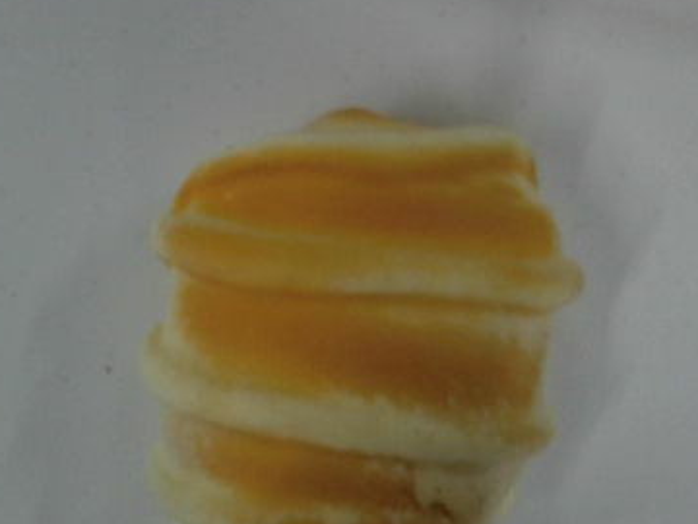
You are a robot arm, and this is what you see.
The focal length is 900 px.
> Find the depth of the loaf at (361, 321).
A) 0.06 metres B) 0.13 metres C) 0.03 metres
B
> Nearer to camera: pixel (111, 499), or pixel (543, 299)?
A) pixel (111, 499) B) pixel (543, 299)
B
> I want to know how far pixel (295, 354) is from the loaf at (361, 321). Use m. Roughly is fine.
0.01 metres.
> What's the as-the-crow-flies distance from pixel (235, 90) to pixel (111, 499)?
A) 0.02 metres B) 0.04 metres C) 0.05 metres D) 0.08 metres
D
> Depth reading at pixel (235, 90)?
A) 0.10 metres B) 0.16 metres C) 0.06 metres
B
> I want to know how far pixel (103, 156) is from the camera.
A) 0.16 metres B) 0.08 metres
A
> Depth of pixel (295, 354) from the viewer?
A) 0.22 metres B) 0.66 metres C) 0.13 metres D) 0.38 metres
C
